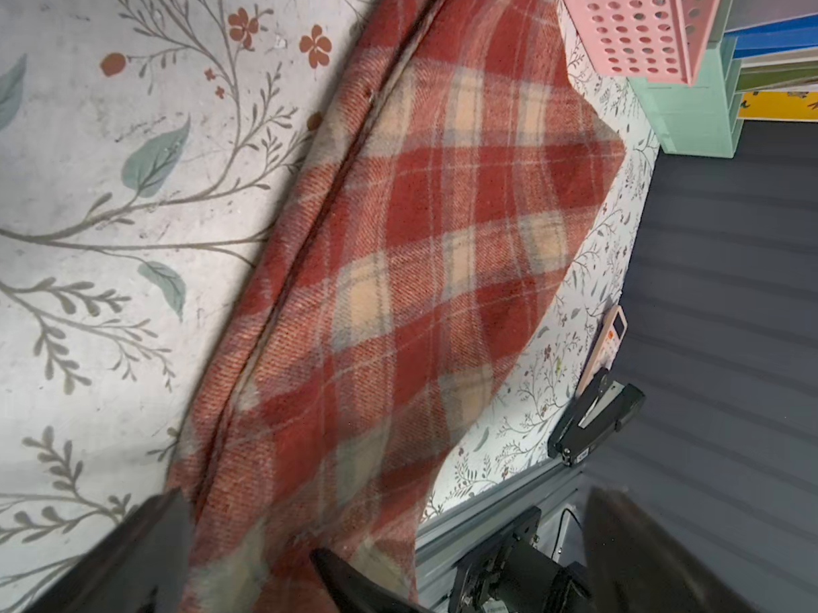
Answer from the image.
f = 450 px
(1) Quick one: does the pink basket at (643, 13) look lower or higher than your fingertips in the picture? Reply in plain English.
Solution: The pink basket at (643, 13) is higher in the picture.
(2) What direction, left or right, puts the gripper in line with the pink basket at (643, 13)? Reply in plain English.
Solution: Horizontally, the pink basket at (643, 13) is offset from the gripper to the right.
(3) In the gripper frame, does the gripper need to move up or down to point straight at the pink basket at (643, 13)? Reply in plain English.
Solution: To aim directly at the pink basket at (643, 13), the end effector must shift, in its own frame, up.
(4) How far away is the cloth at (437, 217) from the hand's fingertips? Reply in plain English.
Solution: The straight-line distance between the gripper tips and the cloth at (437, 217) is 19.8 cm.
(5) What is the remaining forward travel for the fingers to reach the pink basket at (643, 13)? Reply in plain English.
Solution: Along the tool axis, the pink basket at (643, 13) sits beyond the tool tip by 31.3 cm.
